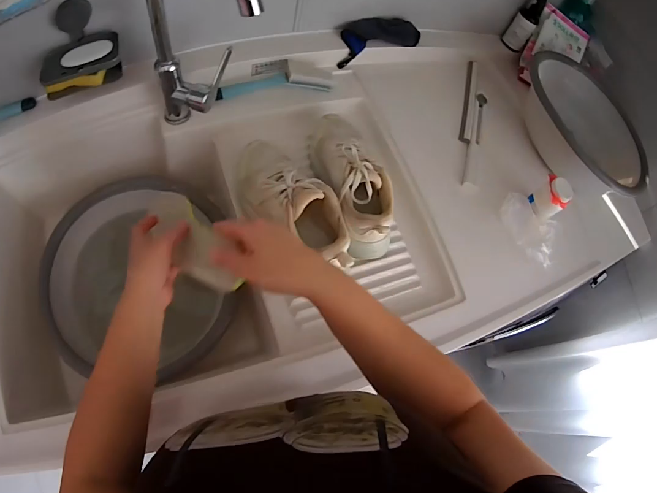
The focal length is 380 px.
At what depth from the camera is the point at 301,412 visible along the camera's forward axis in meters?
0.245

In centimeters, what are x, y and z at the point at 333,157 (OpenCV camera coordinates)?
(0.9, -13.5, 56.3)

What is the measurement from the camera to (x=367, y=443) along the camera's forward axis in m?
0.215

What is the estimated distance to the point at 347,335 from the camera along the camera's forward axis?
350 mm

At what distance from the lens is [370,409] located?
9.66 inches

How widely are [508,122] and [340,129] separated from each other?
0.408 metres

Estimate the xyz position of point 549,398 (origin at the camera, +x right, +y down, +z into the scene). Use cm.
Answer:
(79.6, 51.0, 108.6)

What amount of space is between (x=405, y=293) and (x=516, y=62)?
0.722m

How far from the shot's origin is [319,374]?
500 millimetres

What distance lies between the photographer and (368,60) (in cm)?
71.7

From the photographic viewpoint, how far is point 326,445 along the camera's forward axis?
0.214 meters

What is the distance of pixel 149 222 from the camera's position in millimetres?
481

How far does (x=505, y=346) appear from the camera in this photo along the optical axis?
1.515 meters

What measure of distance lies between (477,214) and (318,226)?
28.1cm

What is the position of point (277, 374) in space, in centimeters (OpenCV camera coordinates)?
(-7.1, 17.9, 50.3)

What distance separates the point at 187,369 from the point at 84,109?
0.495 metres

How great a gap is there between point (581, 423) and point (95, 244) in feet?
4.921

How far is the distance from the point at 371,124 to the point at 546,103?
35.4 centimetres
